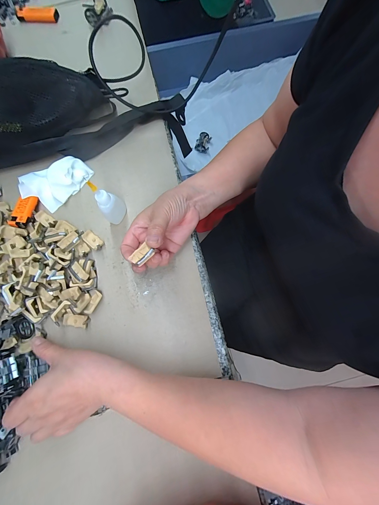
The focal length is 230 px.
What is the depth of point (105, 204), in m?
0.300
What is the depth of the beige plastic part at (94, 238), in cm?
33.9
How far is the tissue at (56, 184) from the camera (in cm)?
35.9
